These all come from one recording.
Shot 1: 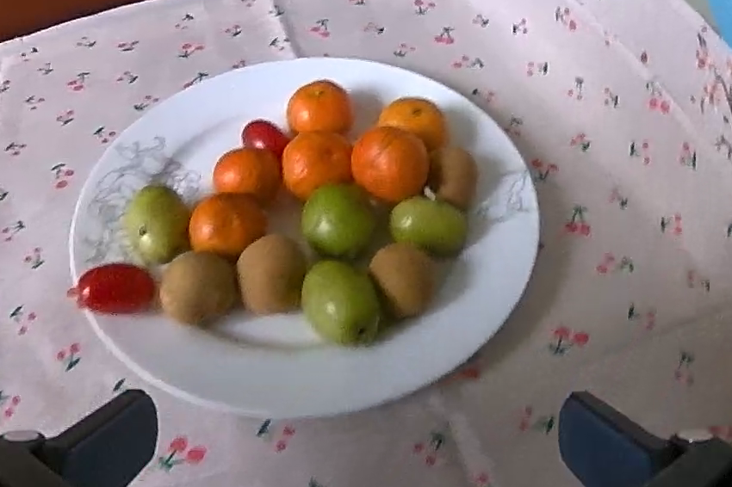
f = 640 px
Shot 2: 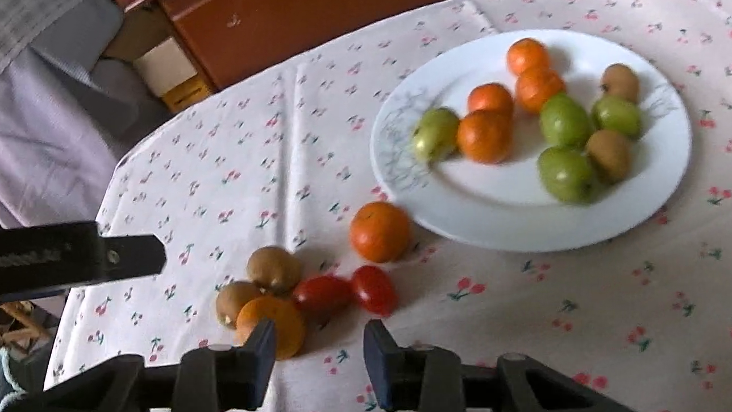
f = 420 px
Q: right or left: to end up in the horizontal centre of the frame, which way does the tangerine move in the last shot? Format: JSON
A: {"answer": "left"}
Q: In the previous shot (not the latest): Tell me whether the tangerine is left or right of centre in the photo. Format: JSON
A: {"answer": "left"}
